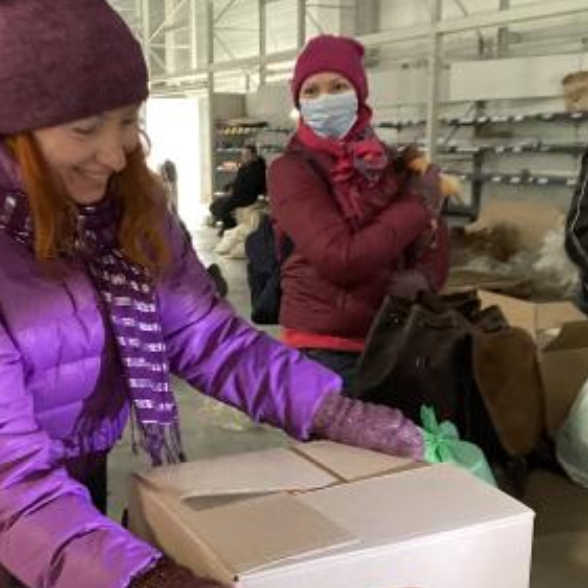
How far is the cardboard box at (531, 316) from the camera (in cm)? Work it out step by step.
Edge pixels: (482, 304), (584, 317)
True size ≈ 35.2 cm
Size in pixels = sqrt((584 - 482)^2 + (317 - 304)^2) = 103 px
Focal length ≈ 830 px
Depth = focal length * true size / size in pixels = 830 * 35.2 / 103 = 283.7 cm
